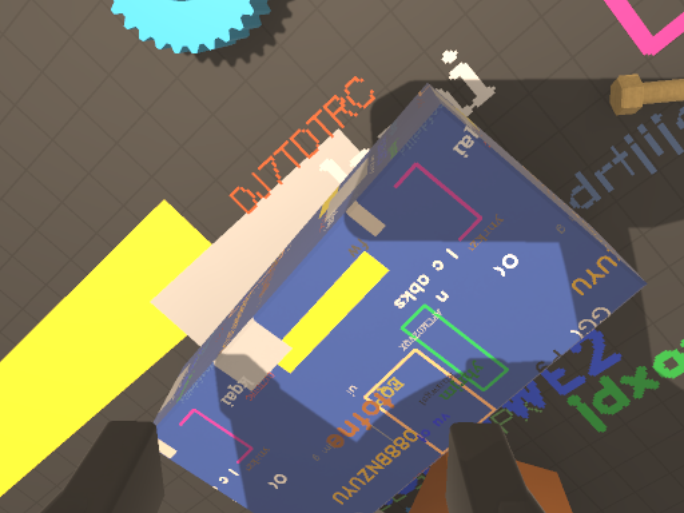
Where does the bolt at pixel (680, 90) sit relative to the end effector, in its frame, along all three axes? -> 8.1 centimeters right, 5.6 centimeters up and 5.5 centimeters forward.
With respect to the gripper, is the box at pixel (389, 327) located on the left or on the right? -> Right.
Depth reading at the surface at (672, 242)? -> 14.8 centimeters.
